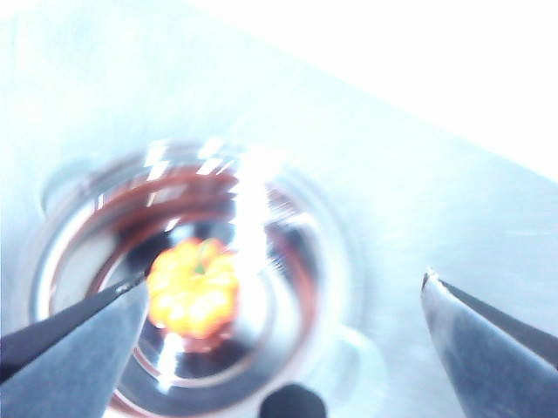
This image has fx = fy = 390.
Operator question: how far should I jog the arm left/right and up/down to center on the orange pumpkin seen at (x=193, y=288)? -> left by 0.070 meters, then down by 0.096 meters
With 0.35 meters more along my pointing direction, would I still be short of the orange pumpkin seen at (x=193, y=288)? Reply YES or NO. -> NO
